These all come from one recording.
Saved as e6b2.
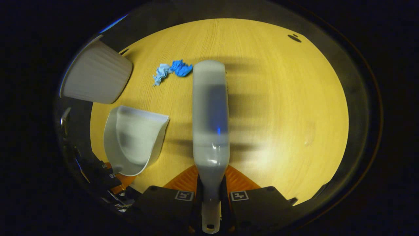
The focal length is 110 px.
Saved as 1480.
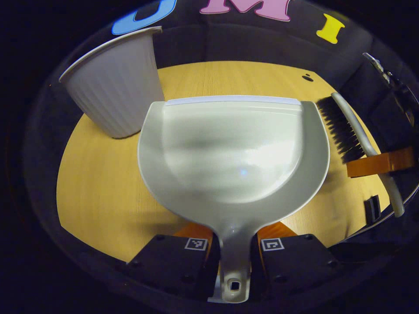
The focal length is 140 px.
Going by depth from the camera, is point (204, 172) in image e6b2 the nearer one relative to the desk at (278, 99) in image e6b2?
Yep
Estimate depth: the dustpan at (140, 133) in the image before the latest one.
Depth: 199 mm.
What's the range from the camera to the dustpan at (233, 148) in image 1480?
It's about 152 mm away.
